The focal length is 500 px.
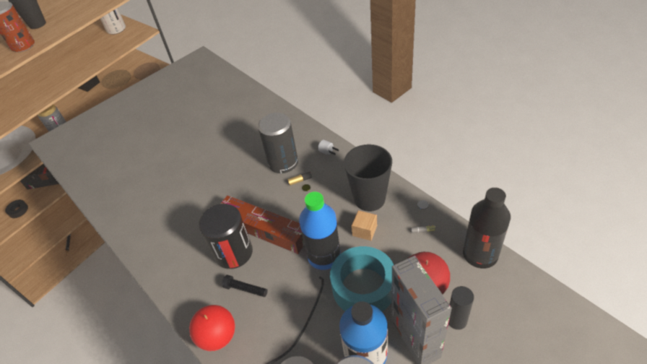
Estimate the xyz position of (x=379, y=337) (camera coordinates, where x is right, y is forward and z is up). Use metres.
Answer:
(0.079, 0.701, -0.219)

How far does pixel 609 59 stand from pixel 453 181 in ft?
3.424

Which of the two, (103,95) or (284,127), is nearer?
(284,127)

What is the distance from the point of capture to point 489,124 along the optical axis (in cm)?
206.2

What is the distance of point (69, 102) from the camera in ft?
5.579

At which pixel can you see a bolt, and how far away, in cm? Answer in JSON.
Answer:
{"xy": [242, 286], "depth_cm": 87.8}

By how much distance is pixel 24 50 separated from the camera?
1.386 meters

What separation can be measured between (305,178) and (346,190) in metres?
0.091

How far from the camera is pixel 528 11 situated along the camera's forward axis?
2.567m

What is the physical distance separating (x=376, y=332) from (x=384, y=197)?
0.325 metres

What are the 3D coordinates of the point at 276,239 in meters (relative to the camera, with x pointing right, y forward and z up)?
(-0.088, 0.929, -0.107)

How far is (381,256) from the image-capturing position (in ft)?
2.808

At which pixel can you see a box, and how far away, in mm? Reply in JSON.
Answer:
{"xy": [269, 225], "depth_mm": 934}

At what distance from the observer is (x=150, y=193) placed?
3.509 feet

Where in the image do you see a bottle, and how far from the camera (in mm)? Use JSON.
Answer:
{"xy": [487, 230], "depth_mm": 789}

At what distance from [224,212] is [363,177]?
28.8 cm

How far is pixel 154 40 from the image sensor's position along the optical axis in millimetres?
2738

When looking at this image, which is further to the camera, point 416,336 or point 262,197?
point 262,197

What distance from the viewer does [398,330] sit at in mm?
812

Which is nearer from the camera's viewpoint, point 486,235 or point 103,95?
point 486,235
